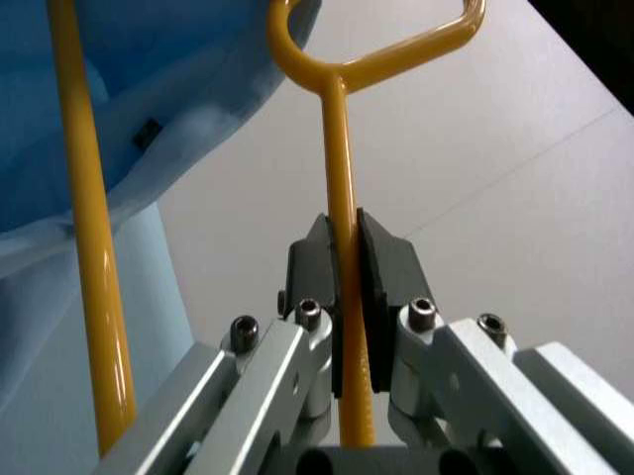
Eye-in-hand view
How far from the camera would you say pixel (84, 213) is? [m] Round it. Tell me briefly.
Estimated at 0.11 meters.
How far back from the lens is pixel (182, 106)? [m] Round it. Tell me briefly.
0.17 meters.
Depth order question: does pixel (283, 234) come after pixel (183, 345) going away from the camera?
yes
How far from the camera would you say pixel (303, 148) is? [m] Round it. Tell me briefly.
Pixel (303, 148) sits about 0.86 meters away.
